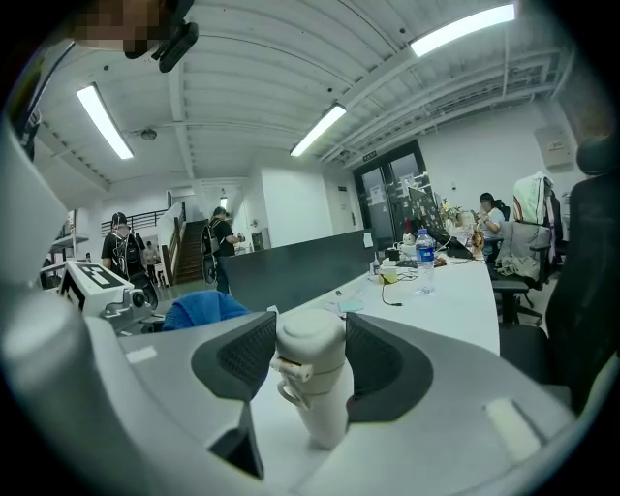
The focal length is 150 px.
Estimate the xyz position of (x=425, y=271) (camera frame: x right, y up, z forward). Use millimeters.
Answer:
(401, -109, 435)

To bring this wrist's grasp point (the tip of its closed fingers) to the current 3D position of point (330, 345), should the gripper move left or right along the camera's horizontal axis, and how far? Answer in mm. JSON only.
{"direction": "right", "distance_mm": 21}

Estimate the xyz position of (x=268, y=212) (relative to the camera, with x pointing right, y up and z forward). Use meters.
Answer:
(-0.749, 0.493, 2.467)

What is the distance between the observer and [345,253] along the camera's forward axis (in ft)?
2.26

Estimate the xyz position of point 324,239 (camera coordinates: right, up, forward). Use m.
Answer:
(0.051, 0.005, 0.613)

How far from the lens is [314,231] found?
115.93 inches

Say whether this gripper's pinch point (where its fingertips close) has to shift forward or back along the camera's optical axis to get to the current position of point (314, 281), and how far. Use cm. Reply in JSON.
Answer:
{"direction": "forward", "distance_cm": 47.5}

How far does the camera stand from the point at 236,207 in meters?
4.33

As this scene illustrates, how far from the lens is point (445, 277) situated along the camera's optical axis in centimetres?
49.9

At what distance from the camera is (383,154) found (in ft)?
10.40

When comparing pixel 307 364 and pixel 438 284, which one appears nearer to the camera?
pixel 307 364

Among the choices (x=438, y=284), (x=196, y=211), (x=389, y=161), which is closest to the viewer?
(x=438, y=284)

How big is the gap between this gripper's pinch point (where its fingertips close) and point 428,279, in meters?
0.54

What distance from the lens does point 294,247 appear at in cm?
53.2

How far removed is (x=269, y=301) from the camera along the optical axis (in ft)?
1.54

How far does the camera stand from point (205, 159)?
7.608 ft

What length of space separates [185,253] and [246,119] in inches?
216.96

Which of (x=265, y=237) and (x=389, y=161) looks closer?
(x=265, y=237)

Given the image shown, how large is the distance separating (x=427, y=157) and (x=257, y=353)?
3.79 meters

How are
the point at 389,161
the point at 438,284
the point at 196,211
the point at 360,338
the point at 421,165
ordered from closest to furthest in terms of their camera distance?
the point at 360,338 → the point at 438,284 → the point at 421,165 → the point at 389,161 → the point at 196,211

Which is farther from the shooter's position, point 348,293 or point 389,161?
point 389,161

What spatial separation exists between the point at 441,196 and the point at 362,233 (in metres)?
2.91

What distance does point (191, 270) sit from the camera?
458.7cm

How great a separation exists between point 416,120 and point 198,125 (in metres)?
3.73

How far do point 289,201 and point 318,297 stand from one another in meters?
2.37

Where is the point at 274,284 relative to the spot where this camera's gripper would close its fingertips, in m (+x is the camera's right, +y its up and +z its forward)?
(-0.121, -0.096, 0.377)

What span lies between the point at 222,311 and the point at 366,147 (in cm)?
405.1
